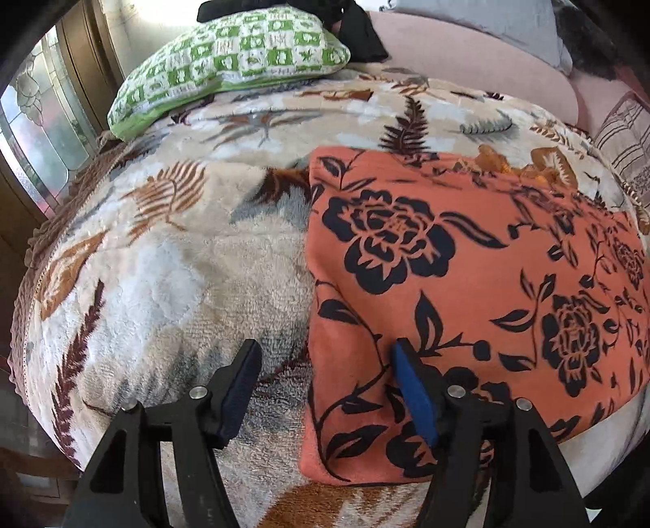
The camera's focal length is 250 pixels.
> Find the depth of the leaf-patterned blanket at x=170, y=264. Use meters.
0.158 meters.
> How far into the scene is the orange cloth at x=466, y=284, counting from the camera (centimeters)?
12.1 centimeters.
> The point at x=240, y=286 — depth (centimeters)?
15.7 centimeters.
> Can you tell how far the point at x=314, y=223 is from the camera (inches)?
5.8 inches.
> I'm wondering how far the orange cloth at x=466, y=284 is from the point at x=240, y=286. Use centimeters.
13.8 centimeters.
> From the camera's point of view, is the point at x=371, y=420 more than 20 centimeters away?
Nope.
